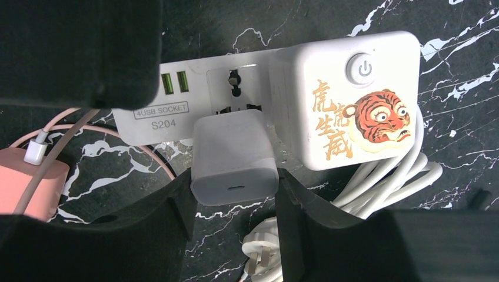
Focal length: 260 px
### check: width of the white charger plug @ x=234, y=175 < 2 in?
yes

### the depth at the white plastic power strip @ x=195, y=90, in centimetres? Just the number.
15.8

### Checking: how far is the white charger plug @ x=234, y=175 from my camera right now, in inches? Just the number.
4.6

